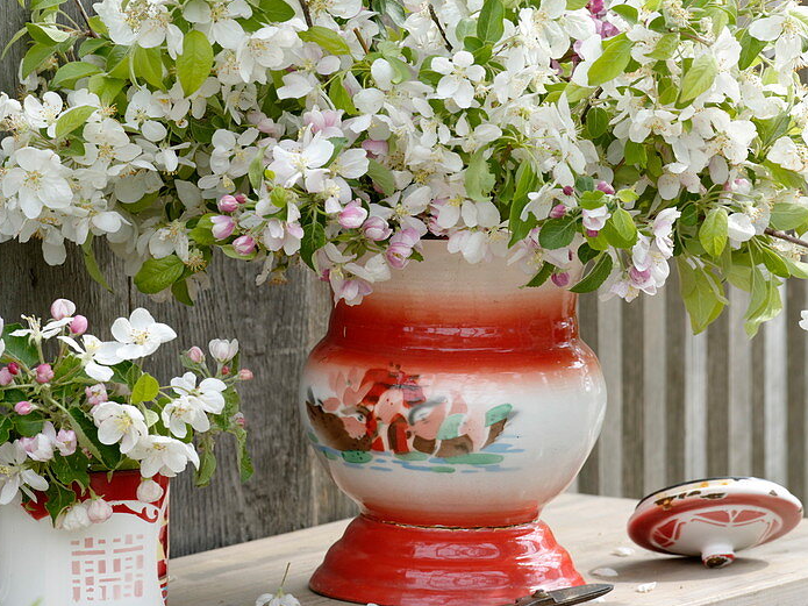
Operator: What's the camera's distance to the small enamel mug seen at (77, 563)?
Robot: 117.5 centimetres, roughly.
Operator: is the enamel lid behind the apple blossom bouquet seen at (472, 91) depth-wise
Write 1 for yes and 0 for no.
Robot: 1
Operator: Give the 3D distance separating the small enamel mug seen at (77, 563) and the red and white enamel vase seen at (451, 433).
Robot: Close to 20.0 centimetres.
Operator: In the actual world, the blossom sprig in mug seen at (86, 410) is how far from the apple blossom bouquet seen at (472, 91)?
Robot: It's about 24.4 centimetres.
Operator: Please report the distance between the lens and the red and white enamel vase seen at (451, 433).
Robot: Around 122.4 centimetres.
Operator: how far between the enamel lid seen at (714, 517) and point (540, 223)
Robot: Around 27.0 centimetres, point to point.
Operator: i need the depth for the blossom sprig in mug seen at (86, 410)
Robot: Estimated at 115.9 centimetres.
